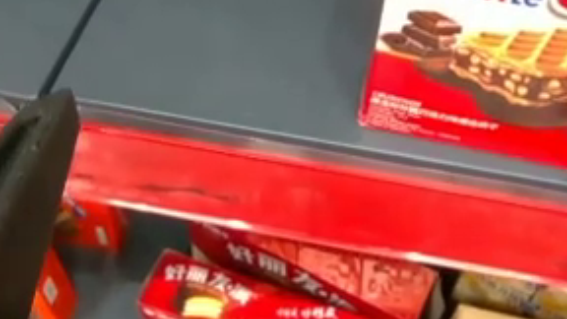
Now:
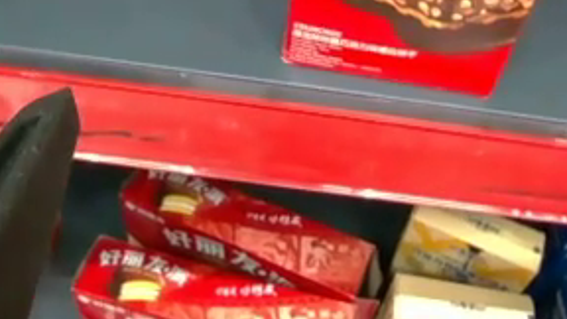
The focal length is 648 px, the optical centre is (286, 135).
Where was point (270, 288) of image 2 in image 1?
[331, 311]
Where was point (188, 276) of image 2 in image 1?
[250, 295]
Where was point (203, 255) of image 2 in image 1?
[265, 271]
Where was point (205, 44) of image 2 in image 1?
[281, 102]
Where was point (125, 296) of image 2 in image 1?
[188, 312]
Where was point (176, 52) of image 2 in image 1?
[252, 111]
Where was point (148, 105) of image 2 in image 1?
[223, 165]
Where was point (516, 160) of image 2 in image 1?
out of view
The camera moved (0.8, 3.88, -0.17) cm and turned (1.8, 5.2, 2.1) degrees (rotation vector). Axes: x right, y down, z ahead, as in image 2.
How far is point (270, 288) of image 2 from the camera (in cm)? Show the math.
Same point in image 1: (331, 311)
Lens distortion: small
With the camera's turn undone = (331, 311) rotated by (-1.8, -5.2, -2.1) degrees = (279, 332)
Shift in y = 332 − 288 = 44 px
Pixels from centre = 332 − 135 = 197 px
Depth = (focal length × move down − pixels from centre × move ahead) ÷ shift = (648 × 3.88 − 197 × (-0.17)) ÷ 44 = (2514.24 − (-33.49)) ÷ 44 = 2547.73 ÷ 44 = 57.9 cm
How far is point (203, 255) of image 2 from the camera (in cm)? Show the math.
Same point in image 1: (265, 271)
Lens distortion: small
With the camera's turn undone = (265, 271) rotated by (-1.8, -5.2, -2.1) degrees = (211, 295)
Shift in y = 295 − 255 = 40 px
Pixels from centre = 295 − 135 = 160 px
Depth = (focal length × move down − pixels from centre × move ahead) ÷ shift = (648 × 3.88 − 160 × (-0.17)) ÷ 40 = (2514.24 − (-27.2)) ÷ 40 = 2541.44 ÷ 40 = 63.5 cm
